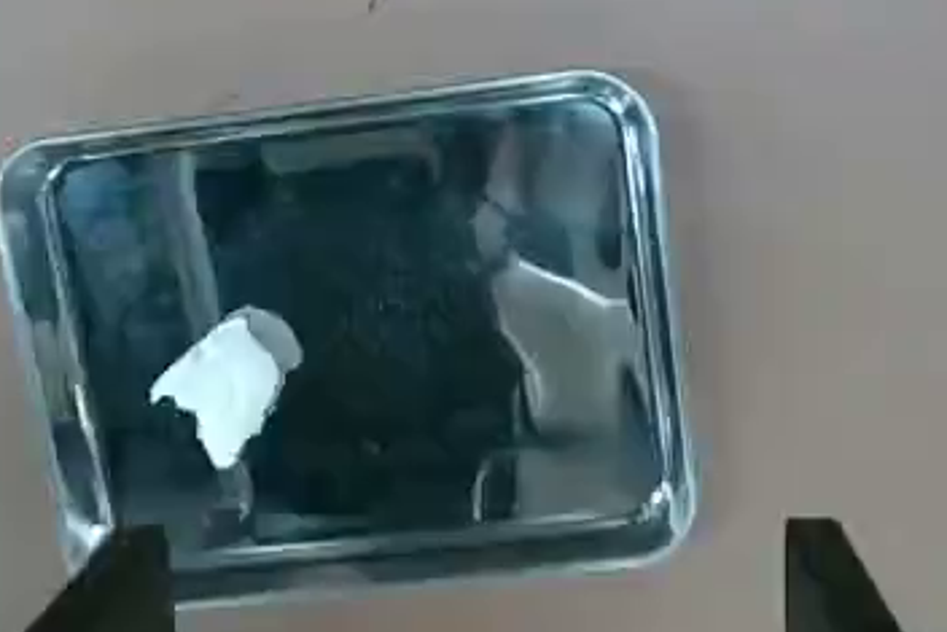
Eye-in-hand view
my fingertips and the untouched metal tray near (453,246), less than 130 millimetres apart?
no
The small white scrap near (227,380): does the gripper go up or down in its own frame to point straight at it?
down
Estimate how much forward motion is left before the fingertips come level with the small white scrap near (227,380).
266 millimetres
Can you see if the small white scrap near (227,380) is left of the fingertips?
yes
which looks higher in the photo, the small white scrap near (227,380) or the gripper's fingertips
the small white scrap near (227,380)
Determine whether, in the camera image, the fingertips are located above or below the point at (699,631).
above
